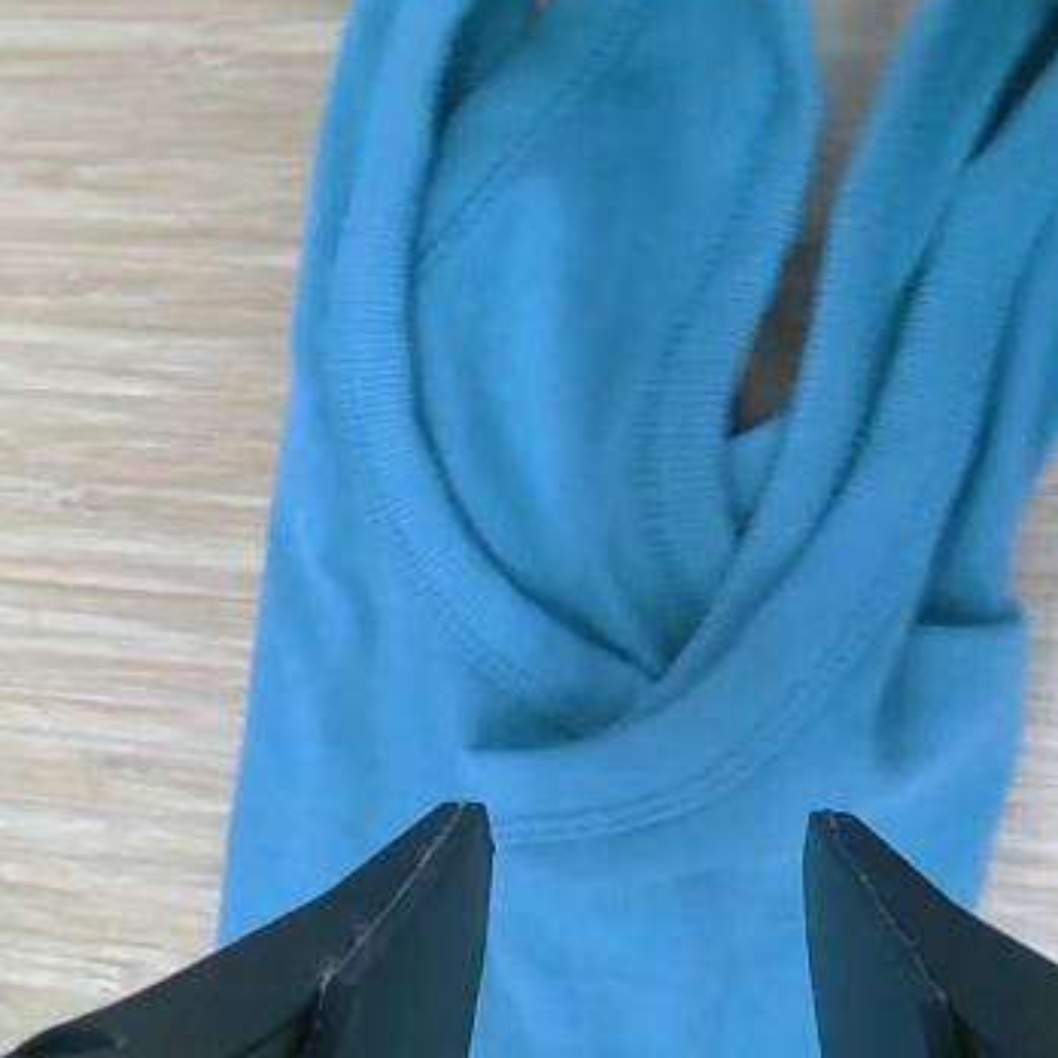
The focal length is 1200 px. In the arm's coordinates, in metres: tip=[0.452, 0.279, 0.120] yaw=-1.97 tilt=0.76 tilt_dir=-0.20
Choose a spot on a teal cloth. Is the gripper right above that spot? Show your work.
Teal cloth: pixel (585, 609)
Going straight down, the gripper lands at: (719, 737)
Offset right in the image ≈ -0.029 m
Offset up in the image ≈ 0.022 m
Image right, in the arm's axes = (cos(yaw), sin(yaw)) = (cos(-1.97), sin(-1.97)) = (-0.389, -0.921)
Image up, in the arm's axes = (-sin(yaw), cos(yaw)) = (0.921, -0.389)
Move = offset right × image right + offset up × image up = -0.029 × (-0.389, -0.921) + 0.022 × (0.921, -0.389) = (0.032, 0.018) m
Goal = tip + move = (0.452, 0.279) + (0.032, 0.018) = (0.484, 0.297) m
Distance to move = √(0.032² + 0.018²) = 0.037 m
Lined up (within 0.02 m)? 0.037 ≥ 0.02, so no
